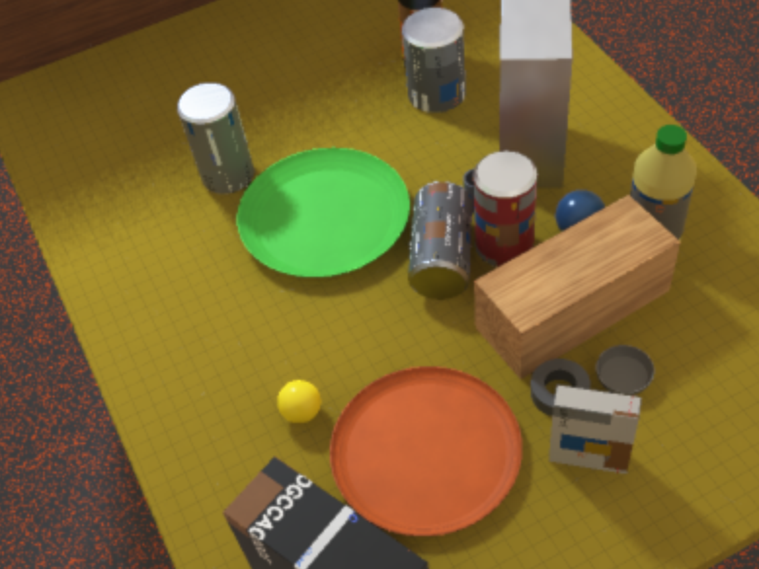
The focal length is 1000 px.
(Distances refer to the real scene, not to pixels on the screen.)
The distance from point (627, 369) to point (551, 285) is 0.12 m.
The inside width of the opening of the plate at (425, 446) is 0.19 m.
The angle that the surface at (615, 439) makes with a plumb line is 0°.
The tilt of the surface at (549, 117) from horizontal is 90°.
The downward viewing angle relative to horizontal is 51°.
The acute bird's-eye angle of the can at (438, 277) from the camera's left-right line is 85°.
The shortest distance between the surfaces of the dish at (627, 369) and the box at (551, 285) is 0.03 m.
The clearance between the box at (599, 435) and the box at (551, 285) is 0.08 m.
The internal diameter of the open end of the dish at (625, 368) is 0.06 m.
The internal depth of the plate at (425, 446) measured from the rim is 0.01 m.
